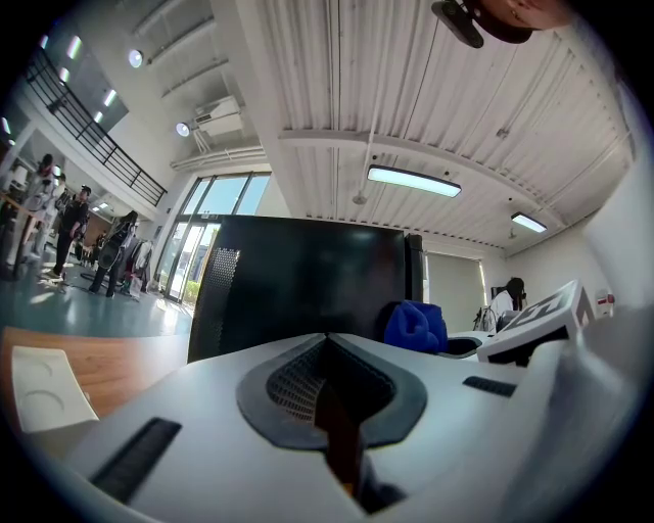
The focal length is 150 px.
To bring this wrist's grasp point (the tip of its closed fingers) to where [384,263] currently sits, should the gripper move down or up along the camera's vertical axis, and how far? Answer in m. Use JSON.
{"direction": "up", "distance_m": 0.047}

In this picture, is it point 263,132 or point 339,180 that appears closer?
point 263,132

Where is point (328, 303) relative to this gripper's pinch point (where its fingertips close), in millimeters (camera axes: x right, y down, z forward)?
(-4, 12, 110)

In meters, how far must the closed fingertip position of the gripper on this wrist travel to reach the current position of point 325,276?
0.126

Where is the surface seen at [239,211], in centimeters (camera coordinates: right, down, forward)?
(-250.9, -137.8, 409.1)

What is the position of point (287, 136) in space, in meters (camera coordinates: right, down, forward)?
(-0.432, -1.402, 1.471)

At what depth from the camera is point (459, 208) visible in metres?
2.282

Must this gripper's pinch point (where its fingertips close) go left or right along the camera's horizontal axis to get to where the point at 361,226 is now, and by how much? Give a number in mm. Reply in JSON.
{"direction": "right", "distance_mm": 53}

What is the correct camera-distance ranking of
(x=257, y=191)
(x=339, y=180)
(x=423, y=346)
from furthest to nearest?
(x=257, y=191) > (x=339, y=180) > (x=423, y=346)

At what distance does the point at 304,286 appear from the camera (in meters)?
0.230

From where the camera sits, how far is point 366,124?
4.445 feet

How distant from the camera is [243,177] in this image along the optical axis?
454.9cm

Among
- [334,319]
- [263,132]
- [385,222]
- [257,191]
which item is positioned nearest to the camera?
[334,319]

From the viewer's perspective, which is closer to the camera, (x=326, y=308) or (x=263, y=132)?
(x=326, y=308)

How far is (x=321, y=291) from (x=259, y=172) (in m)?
5.654

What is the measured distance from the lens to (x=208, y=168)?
434.4 centimetres

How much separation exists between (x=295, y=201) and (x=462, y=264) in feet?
14.517

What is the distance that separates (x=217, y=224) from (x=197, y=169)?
2962 millimetres

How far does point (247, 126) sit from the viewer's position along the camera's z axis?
3542 millimetres

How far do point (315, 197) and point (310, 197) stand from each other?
0.099 metres

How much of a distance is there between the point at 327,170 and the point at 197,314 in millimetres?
2363

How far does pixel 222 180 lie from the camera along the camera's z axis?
4.598 meters

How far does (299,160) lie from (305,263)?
2263 mm

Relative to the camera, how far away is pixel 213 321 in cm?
21.7

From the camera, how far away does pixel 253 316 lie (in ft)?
0.719

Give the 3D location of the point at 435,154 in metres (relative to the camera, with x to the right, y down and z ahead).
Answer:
(1.286, -1.221, 1.380)

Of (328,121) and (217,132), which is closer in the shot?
(328,121)
